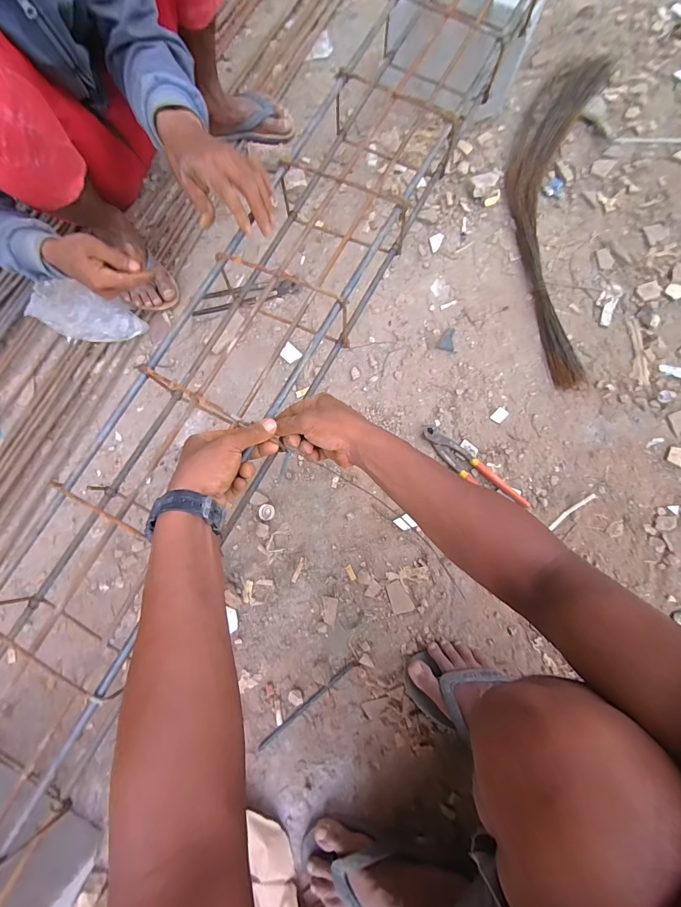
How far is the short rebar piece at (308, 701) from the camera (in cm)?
59.7
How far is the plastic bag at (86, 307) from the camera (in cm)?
76.3
